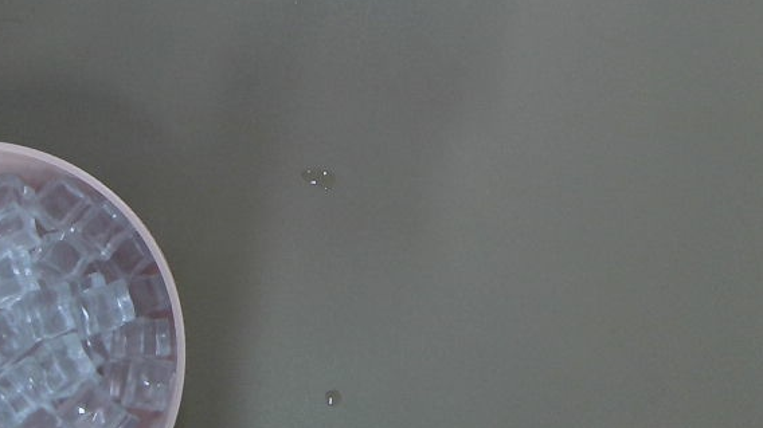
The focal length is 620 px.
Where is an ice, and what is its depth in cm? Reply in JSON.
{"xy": [145, 337], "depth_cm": 32.5}
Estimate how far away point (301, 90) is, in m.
0.40
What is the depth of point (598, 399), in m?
0.39
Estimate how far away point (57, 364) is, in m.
0.31
